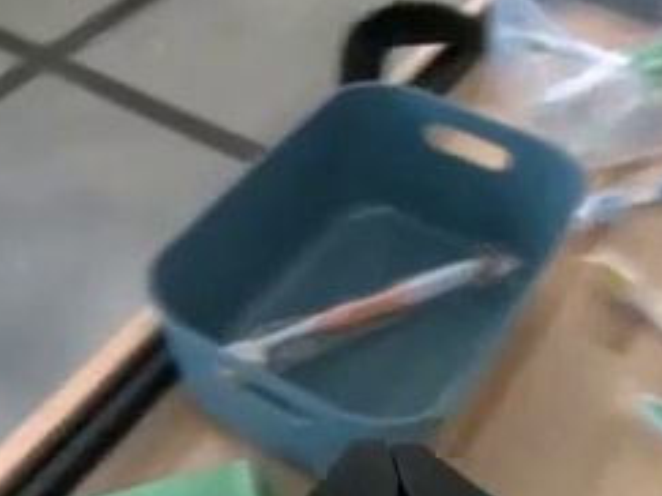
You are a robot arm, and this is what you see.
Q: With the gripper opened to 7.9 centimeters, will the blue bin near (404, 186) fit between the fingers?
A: No
